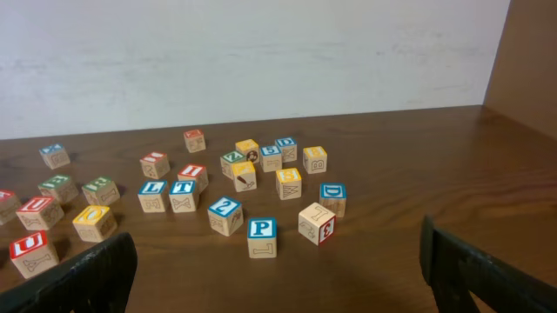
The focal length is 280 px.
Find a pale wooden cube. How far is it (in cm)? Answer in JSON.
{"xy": [224, 212], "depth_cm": 32.3}
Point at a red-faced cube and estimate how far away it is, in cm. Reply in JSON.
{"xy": [39, 213], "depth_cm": 33.6}
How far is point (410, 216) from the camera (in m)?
0.348
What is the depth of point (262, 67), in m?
0.572
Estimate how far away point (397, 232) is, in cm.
32.7
